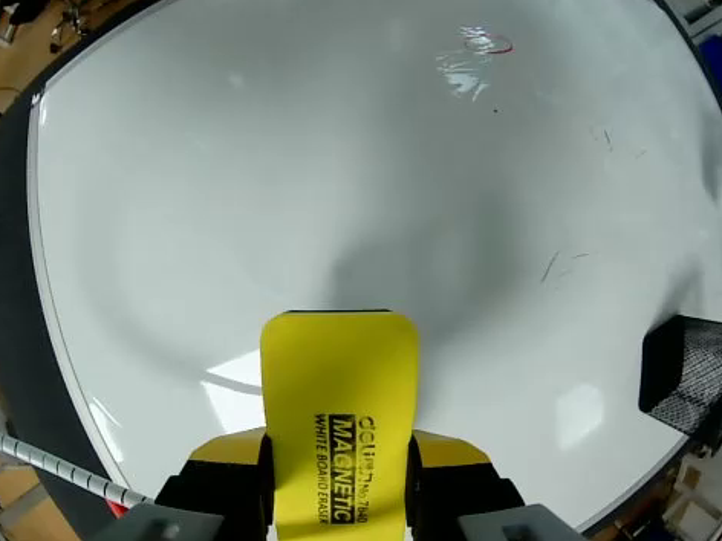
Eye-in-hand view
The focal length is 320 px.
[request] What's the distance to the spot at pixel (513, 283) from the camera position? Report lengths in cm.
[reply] Maybe 17.5 cm.
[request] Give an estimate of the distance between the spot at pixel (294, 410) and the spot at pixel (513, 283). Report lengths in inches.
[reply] About 5.7 in apart.
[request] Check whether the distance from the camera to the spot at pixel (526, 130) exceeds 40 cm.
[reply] no
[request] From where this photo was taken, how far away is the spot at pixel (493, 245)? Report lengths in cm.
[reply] Around 17.4 cm.
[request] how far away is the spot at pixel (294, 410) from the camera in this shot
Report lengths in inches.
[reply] 3.4 in or so.
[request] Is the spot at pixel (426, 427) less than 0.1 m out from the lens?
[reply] no
